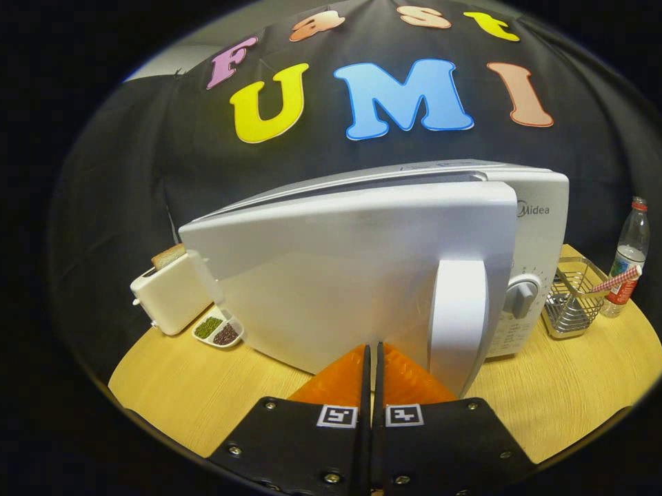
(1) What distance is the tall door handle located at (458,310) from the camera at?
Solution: 7.9 centimetres
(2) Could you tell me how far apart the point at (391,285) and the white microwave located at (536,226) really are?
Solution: 11.3 centimetres
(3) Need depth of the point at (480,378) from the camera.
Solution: 17.1 centimetres
